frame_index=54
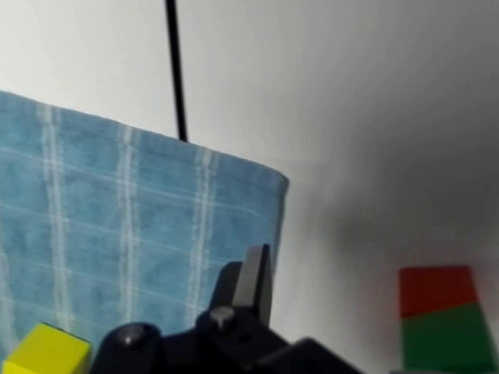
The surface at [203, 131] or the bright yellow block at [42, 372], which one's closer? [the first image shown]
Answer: surface at [203, 131]
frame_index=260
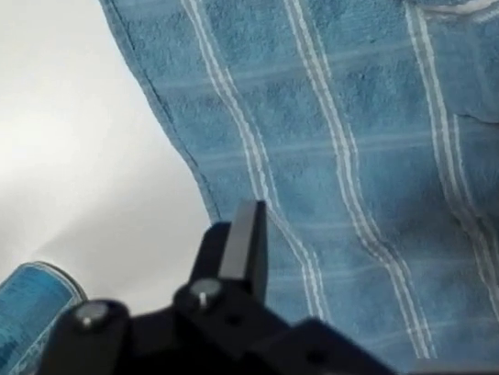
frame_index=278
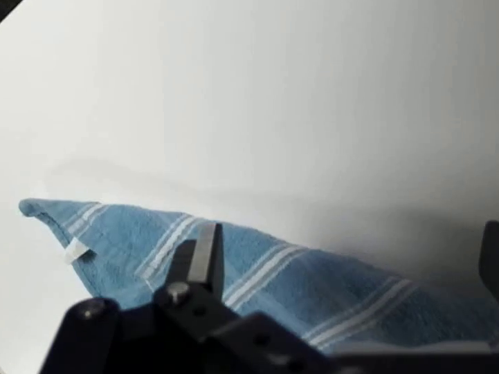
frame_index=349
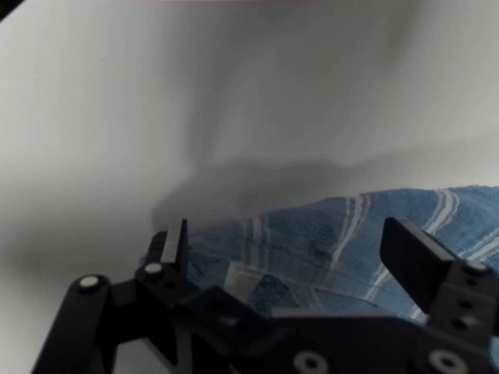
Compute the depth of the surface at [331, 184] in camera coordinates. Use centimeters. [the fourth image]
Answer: 21.8
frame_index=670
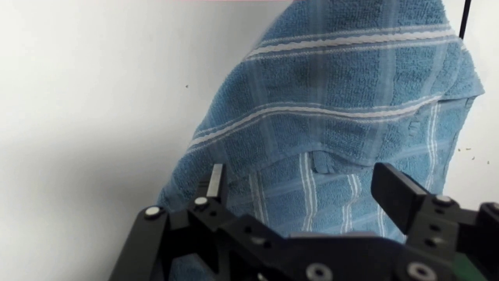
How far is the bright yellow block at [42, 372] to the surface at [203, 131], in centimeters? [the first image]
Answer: 24.5
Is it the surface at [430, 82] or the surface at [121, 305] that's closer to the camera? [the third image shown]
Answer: surface at [430, 82]
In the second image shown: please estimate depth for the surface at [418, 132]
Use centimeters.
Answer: 31.6
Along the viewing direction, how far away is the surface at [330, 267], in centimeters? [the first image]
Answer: 36.3
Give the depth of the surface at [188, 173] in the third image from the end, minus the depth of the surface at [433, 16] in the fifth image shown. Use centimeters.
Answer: 10.5
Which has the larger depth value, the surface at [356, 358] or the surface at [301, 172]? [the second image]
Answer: surface at [301, 172]
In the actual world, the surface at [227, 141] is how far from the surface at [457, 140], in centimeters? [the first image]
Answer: 14.9
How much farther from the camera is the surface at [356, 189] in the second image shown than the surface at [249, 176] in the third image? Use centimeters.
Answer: 4.7
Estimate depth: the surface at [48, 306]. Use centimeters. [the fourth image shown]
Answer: 15.8
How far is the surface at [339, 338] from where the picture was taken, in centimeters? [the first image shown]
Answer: 38.9
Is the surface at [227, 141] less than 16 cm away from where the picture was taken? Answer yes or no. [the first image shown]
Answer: no
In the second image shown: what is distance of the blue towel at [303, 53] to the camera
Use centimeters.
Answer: 32.0
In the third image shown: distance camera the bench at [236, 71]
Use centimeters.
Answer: 28.4
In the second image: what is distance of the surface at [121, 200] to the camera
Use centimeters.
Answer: 45.7
